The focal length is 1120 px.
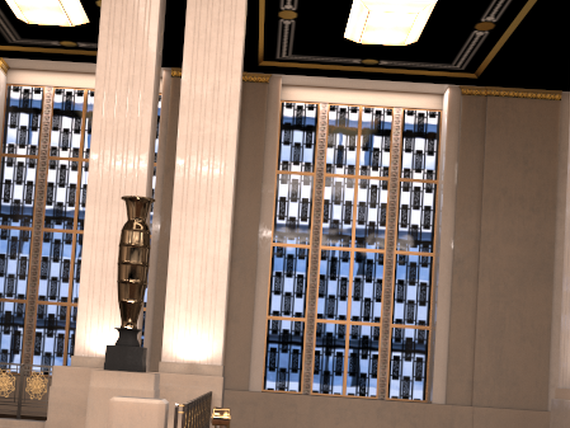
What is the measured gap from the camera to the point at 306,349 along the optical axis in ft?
66.2

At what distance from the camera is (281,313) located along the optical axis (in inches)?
799

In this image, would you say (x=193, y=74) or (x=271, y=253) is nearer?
(x=193, y=74)

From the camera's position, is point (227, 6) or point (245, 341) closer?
point (227, 6)

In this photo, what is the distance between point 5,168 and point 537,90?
31.9 ft

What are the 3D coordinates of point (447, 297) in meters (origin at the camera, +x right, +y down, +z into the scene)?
(2.86, 1.49, 19.83)

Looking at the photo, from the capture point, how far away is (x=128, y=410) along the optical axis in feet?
24.8

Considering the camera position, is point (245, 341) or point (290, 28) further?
point (245, 341)

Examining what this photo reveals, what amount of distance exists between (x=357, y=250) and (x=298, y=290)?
4.22 feet

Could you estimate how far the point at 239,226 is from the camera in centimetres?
1987

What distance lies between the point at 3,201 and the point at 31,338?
259 centimetres

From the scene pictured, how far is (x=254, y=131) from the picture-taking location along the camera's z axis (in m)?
20.1

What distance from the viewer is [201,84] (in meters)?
13.3

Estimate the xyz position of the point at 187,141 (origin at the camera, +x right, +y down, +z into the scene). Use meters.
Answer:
(-1.16, -0.85, 13.20)

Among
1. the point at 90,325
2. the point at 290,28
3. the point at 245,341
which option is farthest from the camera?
the point at 245,341

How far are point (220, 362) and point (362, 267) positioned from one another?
7938 millimetres

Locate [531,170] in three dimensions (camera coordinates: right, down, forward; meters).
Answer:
(4.34, -0.75, 20.12)

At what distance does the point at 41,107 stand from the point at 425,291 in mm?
7851

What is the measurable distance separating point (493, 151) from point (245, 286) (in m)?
4.99

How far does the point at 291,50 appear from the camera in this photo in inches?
756

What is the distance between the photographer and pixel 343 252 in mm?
20477

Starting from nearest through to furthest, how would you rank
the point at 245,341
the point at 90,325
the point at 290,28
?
the point at 90,325 → the point at 290,28 → the point at 245,341

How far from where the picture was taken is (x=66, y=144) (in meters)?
20.6
